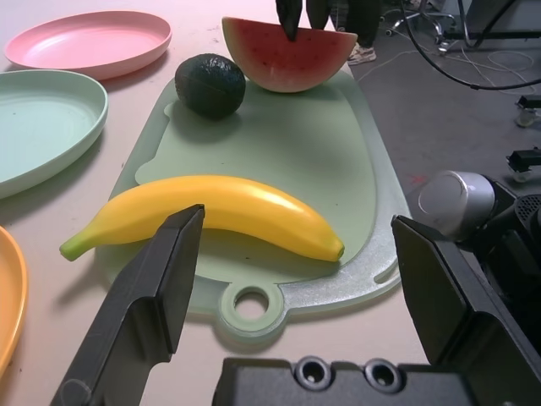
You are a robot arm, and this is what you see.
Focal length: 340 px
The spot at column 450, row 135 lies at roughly 160 cm from the camera.
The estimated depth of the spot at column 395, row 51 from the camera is 231 cm.
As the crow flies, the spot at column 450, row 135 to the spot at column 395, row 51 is 102 cm.
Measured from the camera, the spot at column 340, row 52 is 30 cm away.
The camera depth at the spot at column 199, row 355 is 16 cm.
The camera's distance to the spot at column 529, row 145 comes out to 151 cm.
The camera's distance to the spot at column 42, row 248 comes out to 21 cm.
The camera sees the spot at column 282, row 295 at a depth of 18 cm.
